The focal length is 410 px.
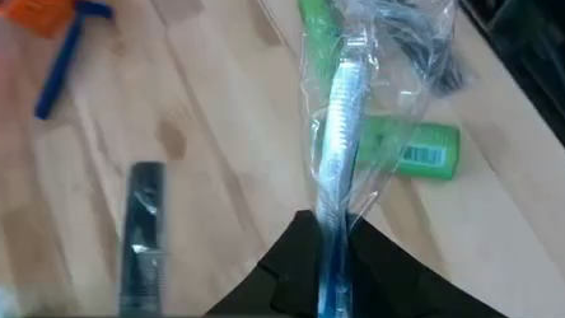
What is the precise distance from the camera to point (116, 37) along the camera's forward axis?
1.191ft

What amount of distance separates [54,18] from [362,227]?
1.226 ft

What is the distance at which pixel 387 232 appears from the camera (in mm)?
284

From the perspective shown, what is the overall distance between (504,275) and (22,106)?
0.40 m

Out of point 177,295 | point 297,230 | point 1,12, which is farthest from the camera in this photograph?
point 1,12

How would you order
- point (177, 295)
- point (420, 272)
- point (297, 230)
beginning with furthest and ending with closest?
1. point (177, 295)
2. point (297, 230)
3. point (420, 272)

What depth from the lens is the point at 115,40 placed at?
0.36 metres

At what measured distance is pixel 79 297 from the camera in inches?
11.85

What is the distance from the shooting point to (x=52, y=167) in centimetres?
33.5

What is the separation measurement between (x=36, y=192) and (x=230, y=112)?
168mm

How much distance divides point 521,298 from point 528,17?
0.617ft

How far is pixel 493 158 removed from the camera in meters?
0.29

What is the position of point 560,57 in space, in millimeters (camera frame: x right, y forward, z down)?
(208, 303, -76)

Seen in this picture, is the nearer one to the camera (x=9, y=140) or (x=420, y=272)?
(x=420, y=272)

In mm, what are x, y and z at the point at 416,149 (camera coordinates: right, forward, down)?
(89, 271, -6)

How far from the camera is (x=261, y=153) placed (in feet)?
1.03

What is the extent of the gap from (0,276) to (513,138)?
1.298 ft

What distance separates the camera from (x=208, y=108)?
1.084 feet

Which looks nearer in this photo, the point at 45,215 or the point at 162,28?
the point at 45,215

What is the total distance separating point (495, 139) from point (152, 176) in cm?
25.5

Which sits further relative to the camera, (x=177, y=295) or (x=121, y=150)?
(x=121, y=150)

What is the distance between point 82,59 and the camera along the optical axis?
361 millimetres

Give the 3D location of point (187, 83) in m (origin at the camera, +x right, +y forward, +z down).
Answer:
(-0.077, 0.340, -0.062)
